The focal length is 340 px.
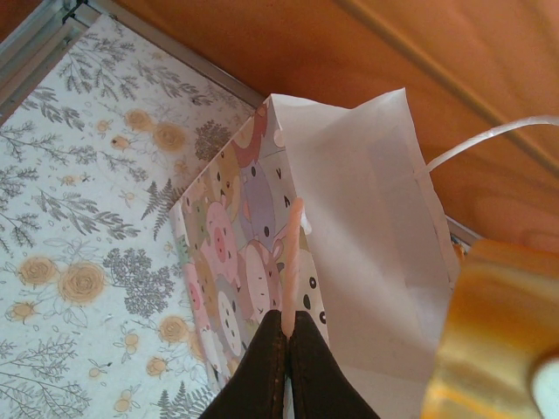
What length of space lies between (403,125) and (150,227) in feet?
0.966

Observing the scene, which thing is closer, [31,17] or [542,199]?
[31,17]

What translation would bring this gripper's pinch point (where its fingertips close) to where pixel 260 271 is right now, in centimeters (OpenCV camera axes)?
(-1.3, 0.5, 10.8)

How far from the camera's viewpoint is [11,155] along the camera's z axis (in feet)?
1.136

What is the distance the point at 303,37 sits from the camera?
43.0 centimetres

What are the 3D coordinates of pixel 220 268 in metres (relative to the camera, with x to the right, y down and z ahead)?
(-0.047, 0.047, 0.269)

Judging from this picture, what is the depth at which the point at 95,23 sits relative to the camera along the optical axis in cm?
42.3

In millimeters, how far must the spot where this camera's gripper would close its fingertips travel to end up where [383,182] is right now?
168

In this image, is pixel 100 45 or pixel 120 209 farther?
pixel 100 45

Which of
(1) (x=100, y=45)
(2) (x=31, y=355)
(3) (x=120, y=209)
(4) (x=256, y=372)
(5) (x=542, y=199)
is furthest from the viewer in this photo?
(5) (x=542, y=199)

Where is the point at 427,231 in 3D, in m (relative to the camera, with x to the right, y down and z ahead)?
(0.096, 0.015, 0.220)

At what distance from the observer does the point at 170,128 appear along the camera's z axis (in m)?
0.432

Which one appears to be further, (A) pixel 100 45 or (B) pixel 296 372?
(A) pixel 100 45

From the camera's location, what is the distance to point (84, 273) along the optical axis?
0.349 meters

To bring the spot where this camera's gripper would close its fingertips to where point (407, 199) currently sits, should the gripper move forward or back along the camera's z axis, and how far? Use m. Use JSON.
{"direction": "forward", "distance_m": 0.133}

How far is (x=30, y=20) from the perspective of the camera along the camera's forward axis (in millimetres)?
427

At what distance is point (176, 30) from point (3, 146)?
268mm

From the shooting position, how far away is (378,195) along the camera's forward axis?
24.5 centimetres

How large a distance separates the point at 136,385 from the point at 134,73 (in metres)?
0.364

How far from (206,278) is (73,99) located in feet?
0.872

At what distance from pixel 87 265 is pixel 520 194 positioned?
636mm

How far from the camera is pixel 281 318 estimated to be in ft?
0.274

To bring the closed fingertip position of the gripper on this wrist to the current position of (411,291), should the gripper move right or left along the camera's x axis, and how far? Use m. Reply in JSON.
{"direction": "right", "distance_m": 0.091}

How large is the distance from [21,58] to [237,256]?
0.379 m

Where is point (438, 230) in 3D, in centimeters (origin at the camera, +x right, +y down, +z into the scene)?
(10.0, 1.4, 21.4)

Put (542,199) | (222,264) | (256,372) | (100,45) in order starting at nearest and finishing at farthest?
(256,372)
(222,264)
(100,45)
(542,199)

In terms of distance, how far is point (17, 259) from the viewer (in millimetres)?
326
